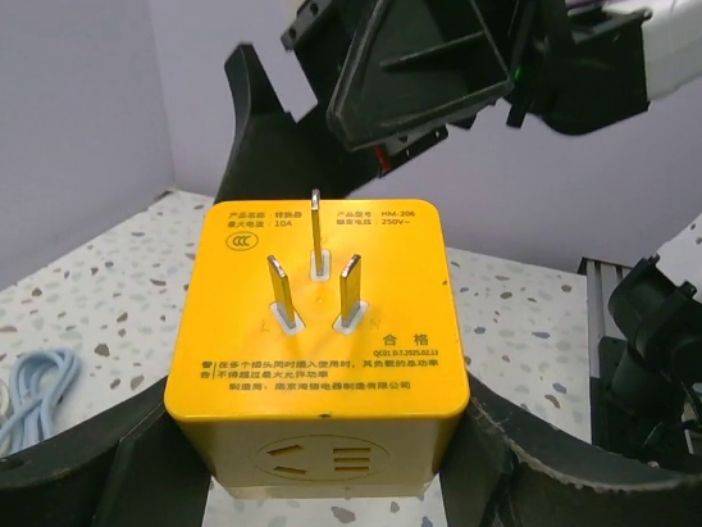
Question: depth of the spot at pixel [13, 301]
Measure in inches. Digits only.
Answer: 24

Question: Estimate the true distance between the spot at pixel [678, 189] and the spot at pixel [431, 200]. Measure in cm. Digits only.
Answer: 34

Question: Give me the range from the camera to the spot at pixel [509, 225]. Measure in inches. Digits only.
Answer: 30

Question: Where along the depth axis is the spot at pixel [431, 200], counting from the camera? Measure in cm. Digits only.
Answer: 79

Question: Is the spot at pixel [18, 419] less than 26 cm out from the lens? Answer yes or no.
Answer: No.

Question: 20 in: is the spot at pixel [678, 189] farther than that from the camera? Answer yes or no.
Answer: Yes.

